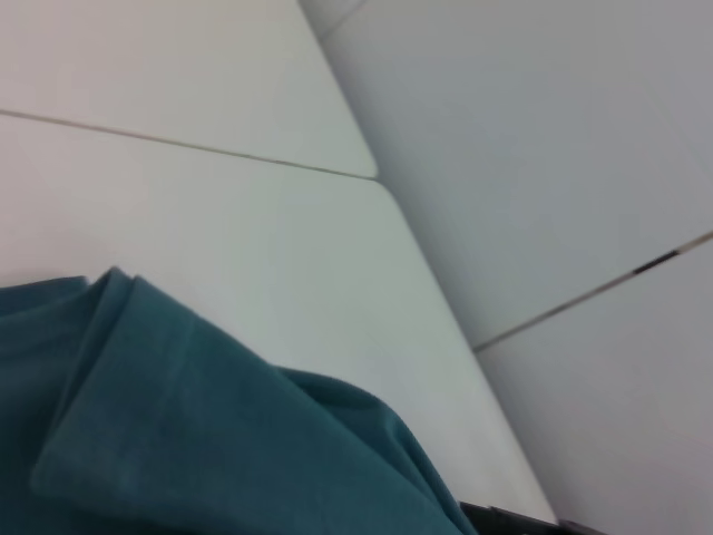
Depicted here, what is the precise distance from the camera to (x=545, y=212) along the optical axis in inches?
25.67

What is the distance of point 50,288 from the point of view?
314 millimetres

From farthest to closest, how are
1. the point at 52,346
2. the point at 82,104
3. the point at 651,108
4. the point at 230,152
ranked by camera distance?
1. the point at 651,108
2. the point at 230,152
3. the point at 82,104
4. the point at 52,346

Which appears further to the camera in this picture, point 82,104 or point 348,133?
point 348,133

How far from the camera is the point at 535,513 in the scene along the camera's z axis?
596mm

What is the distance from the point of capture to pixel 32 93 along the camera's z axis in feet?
1.227

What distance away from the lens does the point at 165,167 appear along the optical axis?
431 mm

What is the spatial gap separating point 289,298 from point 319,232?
94mm

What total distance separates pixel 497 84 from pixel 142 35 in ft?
1.126

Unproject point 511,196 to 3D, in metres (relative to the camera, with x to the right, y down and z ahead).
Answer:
(0.159, -0.074, 0.667)

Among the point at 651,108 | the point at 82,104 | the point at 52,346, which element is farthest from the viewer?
the point at 651,108

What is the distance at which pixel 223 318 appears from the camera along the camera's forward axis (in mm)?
403

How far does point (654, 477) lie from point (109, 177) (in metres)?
0.530

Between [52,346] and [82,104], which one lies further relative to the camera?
[82,104]

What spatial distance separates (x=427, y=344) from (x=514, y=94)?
0.261 meters

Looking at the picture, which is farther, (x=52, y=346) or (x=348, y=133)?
(x=348, y=133)

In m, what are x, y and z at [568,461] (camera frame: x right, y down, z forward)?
(0.210, 0.182, 0.656)

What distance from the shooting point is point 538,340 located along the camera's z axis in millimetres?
664

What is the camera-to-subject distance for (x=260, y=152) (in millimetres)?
531

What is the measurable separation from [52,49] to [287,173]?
19.9cm

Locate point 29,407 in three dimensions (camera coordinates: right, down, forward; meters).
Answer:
(-0.126, 0.053, 0.270)

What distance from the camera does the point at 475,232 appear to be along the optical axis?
0.689 metres

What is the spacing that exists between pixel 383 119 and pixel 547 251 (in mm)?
225
